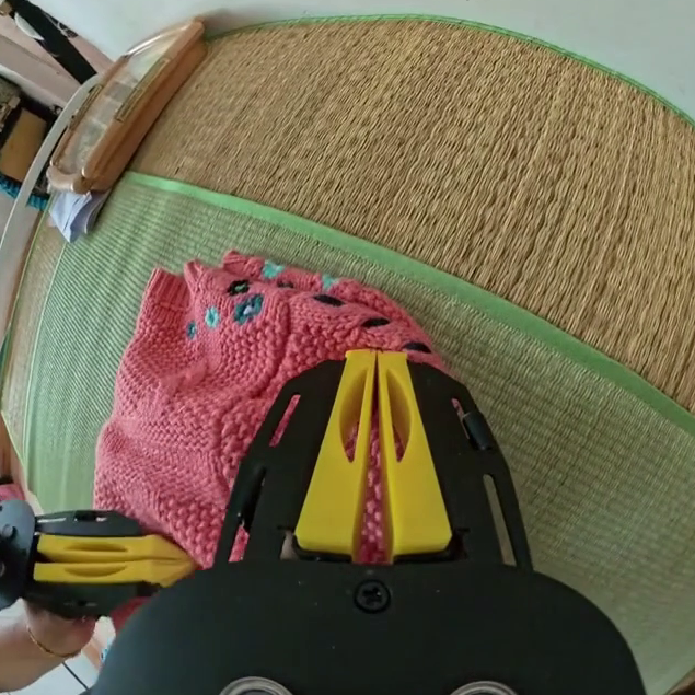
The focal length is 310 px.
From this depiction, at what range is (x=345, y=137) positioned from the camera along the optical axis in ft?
0.79

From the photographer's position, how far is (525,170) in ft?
0.61

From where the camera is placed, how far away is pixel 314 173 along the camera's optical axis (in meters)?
0.25

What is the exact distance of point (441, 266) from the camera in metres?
0.21

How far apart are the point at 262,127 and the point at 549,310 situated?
1.063 feet

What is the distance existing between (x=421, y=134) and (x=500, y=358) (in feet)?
0.63

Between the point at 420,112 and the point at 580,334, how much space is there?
22.1cm

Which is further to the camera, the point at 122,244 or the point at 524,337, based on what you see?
the point at 122,244

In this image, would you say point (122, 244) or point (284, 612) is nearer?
point (284, 612)

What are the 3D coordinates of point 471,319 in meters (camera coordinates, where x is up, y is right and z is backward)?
(0.020, 0.083, -0.198)

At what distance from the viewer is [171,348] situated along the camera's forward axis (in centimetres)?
25.6

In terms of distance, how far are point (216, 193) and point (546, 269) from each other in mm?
314

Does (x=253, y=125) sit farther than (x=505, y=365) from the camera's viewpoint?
Yes

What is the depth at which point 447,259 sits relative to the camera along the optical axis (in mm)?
208

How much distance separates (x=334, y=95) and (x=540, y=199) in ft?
0.71

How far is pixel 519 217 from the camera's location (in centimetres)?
18.9

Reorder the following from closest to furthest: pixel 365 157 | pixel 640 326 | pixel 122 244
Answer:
pixel 640 326, pixel 365 157, pixel 122 244

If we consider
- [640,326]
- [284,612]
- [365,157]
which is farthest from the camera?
[365,157]

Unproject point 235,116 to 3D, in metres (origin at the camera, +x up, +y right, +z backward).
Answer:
(0.269, -0.135, -0.294)

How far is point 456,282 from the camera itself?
20.2 centimetres

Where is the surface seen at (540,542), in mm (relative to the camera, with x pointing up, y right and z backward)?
(-140, 137, -168)

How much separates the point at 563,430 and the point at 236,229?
1.041 ft

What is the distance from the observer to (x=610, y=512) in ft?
0.50
